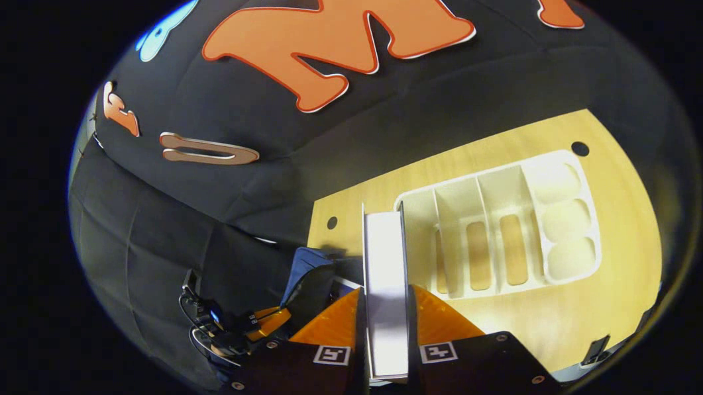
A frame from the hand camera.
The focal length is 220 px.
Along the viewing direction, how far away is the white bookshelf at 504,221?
The camera is 14.9 inches from the white bookshelf at 504,221.
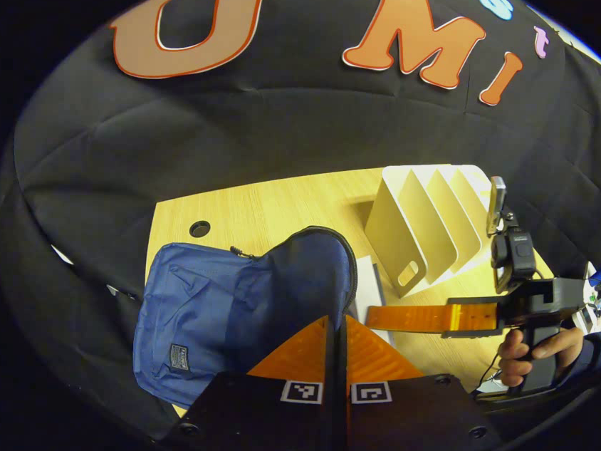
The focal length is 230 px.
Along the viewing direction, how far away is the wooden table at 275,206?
The camera is 23.8 inches from the wooden table at 275,206.
